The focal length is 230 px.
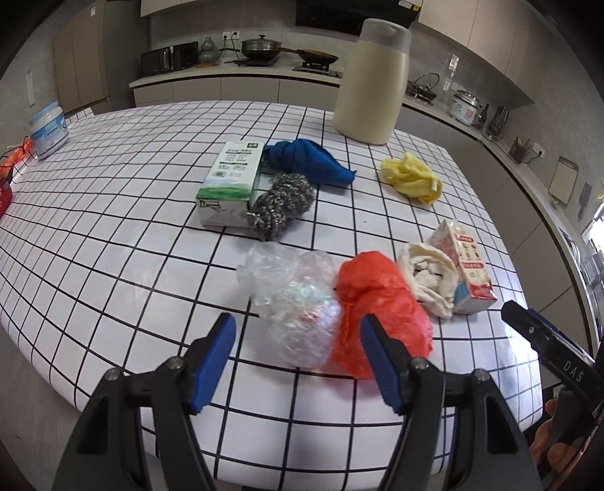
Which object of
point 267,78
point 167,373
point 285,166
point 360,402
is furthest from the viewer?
point 267,78

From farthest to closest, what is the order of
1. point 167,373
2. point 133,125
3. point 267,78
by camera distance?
point 267,78, point 133,125, point 167,373

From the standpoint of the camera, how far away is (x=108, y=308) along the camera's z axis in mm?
157

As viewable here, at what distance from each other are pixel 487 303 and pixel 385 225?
15.3 centimetres

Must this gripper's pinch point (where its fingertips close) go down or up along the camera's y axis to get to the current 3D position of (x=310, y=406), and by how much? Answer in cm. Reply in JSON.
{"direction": "down", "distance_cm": 7.2}

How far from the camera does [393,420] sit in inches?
5.33

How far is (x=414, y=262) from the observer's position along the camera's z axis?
0.640 feet

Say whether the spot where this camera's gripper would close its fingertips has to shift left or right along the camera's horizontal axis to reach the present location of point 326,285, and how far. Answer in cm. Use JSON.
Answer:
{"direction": "right", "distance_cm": 2.1}

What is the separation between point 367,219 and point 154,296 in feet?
0.788

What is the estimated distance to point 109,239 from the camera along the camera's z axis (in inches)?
7.82

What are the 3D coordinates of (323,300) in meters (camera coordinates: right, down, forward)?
(0.018, 0.028, 0.148)

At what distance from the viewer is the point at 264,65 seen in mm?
1269

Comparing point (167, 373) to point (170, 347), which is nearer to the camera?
point (167, 373)

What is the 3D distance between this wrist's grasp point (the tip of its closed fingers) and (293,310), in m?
0.009

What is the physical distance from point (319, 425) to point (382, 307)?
9.6 cm

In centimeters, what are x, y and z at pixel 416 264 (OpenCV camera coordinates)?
(11.4, 0.6, 19.6)

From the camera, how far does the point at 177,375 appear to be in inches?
2.67

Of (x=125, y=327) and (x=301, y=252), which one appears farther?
(x=301, y=252)

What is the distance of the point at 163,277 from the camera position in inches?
7.28

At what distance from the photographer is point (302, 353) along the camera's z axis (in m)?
0.138

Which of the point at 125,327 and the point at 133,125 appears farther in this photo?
the point at 133,125

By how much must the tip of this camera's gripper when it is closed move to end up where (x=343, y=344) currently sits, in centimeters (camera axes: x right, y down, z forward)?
(3.2, 2.3, 1.4)

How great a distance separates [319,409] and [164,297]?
0.154 meters

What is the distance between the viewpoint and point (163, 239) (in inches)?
8.21

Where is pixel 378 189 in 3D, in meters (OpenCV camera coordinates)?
(0.118, -0.098, 0.303)

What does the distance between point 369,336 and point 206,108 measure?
0.577 metres

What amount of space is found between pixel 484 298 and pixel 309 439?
20.7cm
